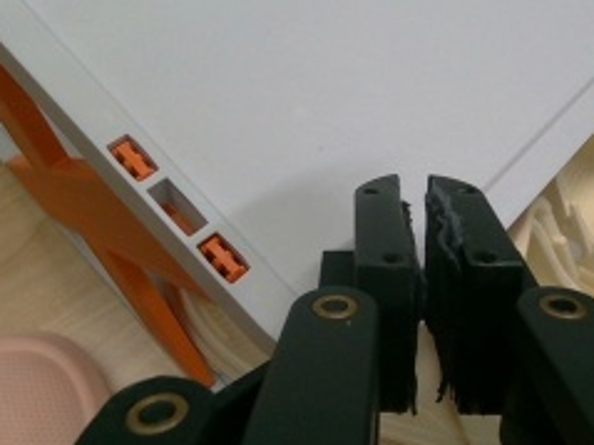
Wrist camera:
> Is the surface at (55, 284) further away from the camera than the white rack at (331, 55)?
yes
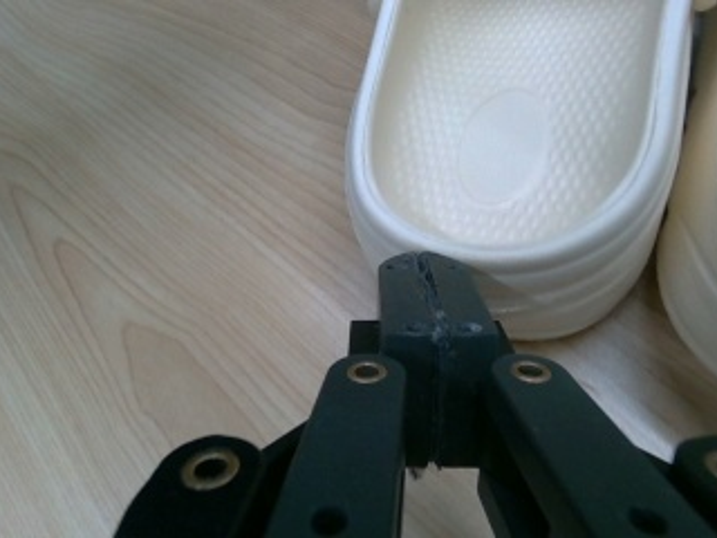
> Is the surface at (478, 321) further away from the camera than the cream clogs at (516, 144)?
no
